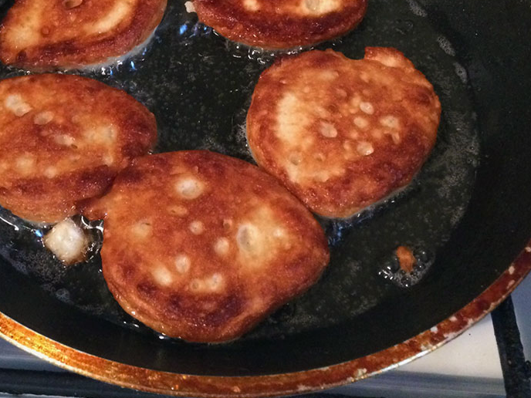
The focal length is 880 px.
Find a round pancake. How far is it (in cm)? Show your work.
Pixel: (204, 244)
Edges: (83, 213), (326, 264)
Size in the image = √((326 - 83)² + (264 - 213)²) = 248 px
Physical size ≈ 8.3 cm
Depth = focal length · physical size / size in the image = 880 · 8.3 / 248 = 29.5 cm
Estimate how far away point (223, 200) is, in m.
0.300
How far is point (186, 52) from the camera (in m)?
0.346
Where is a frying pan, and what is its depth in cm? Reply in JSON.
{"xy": [208, 108], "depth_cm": 33.3}
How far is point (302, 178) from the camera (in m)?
0.310
